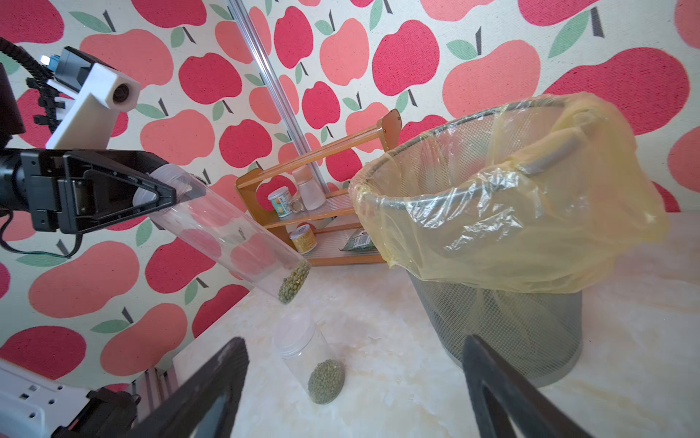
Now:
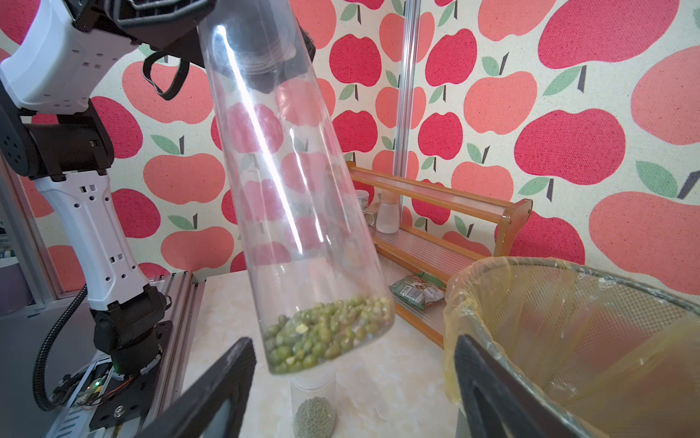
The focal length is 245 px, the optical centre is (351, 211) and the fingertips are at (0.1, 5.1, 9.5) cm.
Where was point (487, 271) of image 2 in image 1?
[378, 168]
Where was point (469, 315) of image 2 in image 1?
[365, 194]
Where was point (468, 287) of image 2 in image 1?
[361, 182]
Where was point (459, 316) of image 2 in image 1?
[359, 200]
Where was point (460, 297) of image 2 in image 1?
[356, 189]
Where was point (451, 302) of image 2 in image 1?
[353, 196]
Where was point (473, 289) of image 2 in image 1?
[368, 182]
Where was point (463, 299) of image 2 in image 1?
[358, 189]
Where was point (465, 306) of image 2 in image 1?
[360, 192]
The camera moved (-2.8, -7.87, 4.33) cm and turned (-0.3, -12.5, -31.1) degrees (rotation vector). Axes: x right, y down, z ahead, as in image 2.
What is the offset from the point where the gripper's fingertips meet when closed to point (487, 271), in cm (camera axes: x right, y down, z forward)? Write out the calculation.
Same point in image 1: (378, 168)
Lens distortion: small, but non-square pixels can throw off triangulation
Depth by eye ≈ 29.2 cm
Right of the camera ≈ 16.3 cm
Down from the camera ≈ 6.7 cm
From the fingertips = (right, down, depth) − fingertips = (16.3, 6.7, 29.2) − (0.1, 5.1, 9.5) = (16.2, 1.6, 19.7) cm
Would closing now pinch that exact spot? no
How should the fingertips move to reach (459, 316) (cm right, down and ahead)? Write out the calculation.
Same point in image 1: (359, 200)
Lens distortion: small, but non-square pixels can throw off triangulation
Depth by eye ≈ 22.4 cm
Right of the camera ≈ 9.9 cm
Down from the camera ≈ 8.9 cm
From the fingertips = (right, down, depth) − fingertips = (9.9, 8.9, 22.4) − (0.1, 5.1, 9.5) = (9.8, 3.8, 12.9) cm
Would closing now pinch that exact spot? no
